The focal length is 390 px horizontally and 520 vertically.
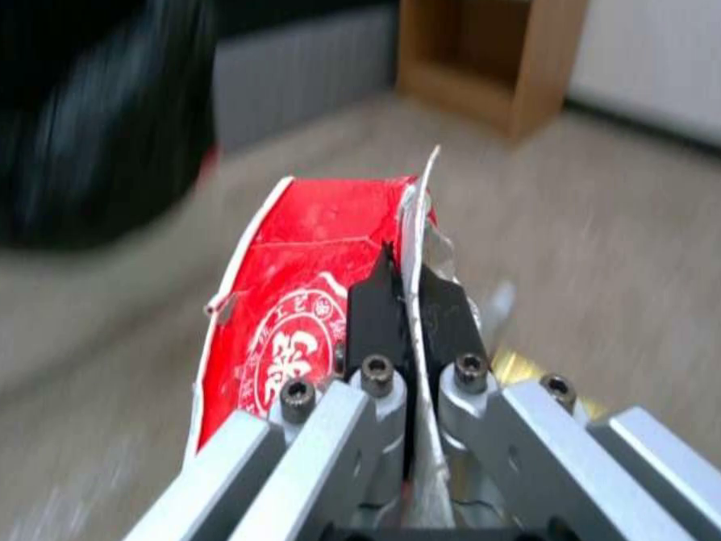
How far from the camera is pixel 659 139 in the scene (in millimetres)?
1048

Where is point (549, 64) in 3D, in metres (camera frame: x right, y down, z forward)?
(0.503, -0.411, 1.041)

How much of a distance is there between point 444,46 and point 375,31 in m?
0.272

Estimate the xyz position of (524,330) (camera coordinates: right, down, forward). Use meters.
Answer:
(0.272, 0.076, 0.647)

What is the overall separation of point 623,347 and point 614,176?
21.63 inches

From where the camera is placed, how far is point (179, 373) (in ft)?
1.870

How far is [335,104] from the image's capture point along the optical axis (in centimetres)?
114.6

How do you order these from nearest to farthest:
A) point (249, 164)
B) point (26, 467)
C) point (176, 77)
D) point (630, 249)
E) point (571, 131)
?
point (176, 77)
point (26, 467)
point (630, 249)
point (249, 164)
point (571, 131)

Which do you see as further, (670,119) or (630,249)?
(670,119)

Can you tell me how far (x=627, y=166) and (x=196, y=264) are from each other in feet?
3.651

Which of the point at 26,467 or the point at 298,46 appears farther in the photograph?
the point at 298,46

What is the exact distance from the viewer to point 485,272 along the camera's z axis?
2.456 feet

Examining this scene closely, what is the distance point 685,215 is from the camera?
0.904 m

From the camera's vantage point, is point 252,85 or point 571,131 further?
point 571,131

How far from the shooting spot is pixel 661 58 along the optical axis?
0.987m

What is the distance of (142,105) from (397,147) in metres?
0.849

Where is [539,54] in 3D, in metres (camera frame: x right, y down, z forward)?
(0.453, -0.411, 0.993)

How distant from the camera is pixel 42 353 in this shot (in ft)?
1.938

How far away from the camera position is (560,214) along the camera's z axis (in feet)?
2.957

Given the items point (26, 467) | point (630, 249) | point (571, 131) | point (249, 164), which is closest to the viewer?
point (26, 467)

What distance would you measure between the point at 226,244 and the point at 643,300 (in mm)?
792

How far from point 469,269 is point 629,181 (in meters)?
0.577

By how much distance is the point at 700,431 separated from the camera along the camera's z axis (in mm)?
525
